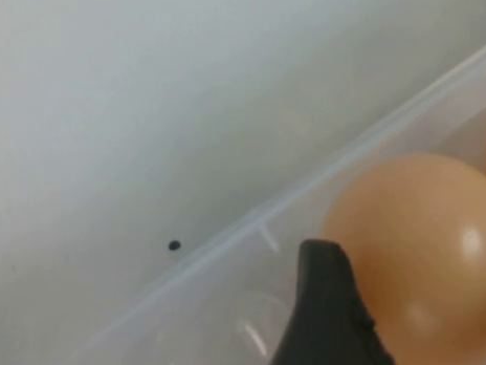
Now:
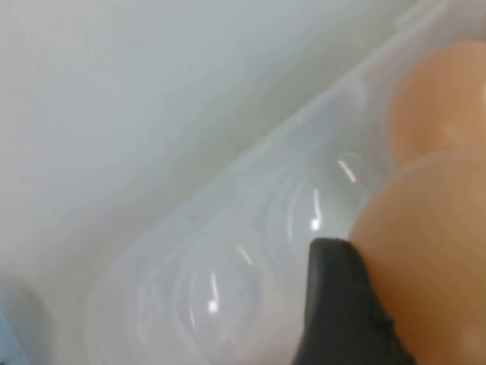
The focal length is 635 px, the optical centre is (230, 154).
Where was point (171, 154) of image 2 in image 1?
[137, 139]
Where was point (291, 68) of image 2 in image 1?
[323, 27]
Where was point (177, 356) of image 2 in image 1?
out of view
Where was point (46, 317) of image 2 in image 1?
out of view
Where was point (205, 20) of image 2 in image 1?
out of view
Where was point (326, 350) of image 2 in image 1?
on the gripper
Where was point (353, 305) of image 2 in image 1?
on the gripper
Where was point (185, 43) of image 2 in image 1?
out of view
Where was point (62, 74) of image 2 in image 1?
out of view
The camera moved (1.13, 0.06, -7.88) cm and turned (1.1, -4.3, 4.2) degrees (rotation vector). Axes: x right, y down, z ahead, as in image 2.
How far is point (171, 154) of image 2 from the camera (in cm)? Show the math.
Same point in image 1: (137, 139)
Lens distortion: small
Corrected for the turn = (137, 139) rotated by (-1.1, 4.3, -4.2) degrees = (185, 156)
Shift in x = 185 - 171 = 14 px
Pixels from centre = 185 - 230 = -45 px
Depth = (focal length · move right - pixels from centre · move ahead) / shift = (635 · 1.13 - (-45) · (-7.88)) / 14 = (717.55 - 354.6) / 14 = 362.95 / 14 = 25.9 cm
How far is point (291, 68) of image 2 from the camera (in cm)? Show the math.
Same point in image 1: (323, 27)
Lens distortion: small
Corrected for the turn = (323, 27) rotated by (-1.1, 4.3, -4.2) degrees = (363, 30)
Shift in x = 363 - 291 = 72 px
Pixels from centre = 363 - 230 = 133 px
Depth = (focal length · move right - pixels from centre · move ahead) / shift = (635 · 1.13 - 133 · (-7.88)) / 72 = (717.55 - (-1048.04)) / 72 = 1765.59 / 72 = 24.5 cm
